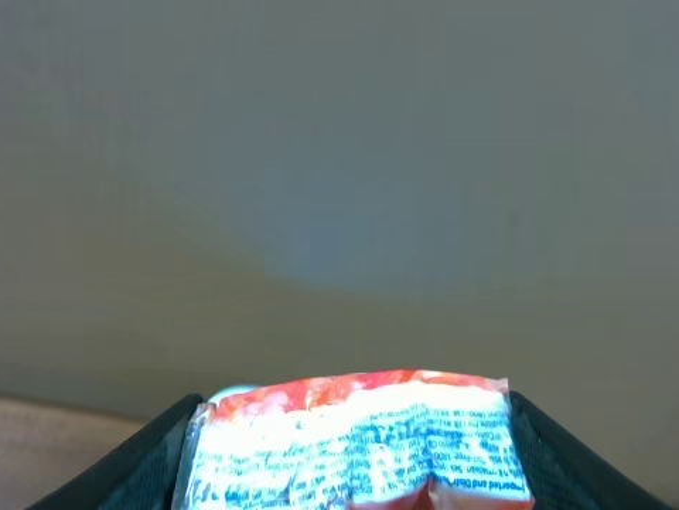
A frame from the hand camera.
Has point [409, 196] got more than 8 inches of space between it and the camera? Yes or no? Yes
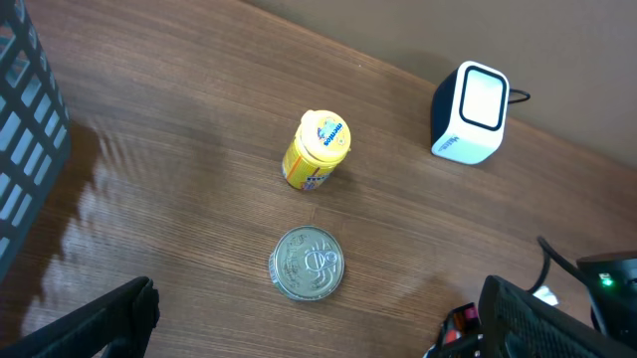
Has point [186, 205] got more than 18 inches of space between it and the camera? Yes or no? No
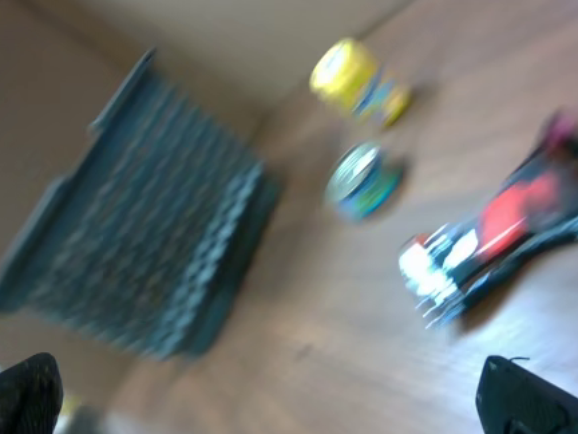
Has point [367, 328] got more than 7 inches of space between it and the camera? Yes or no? Yes
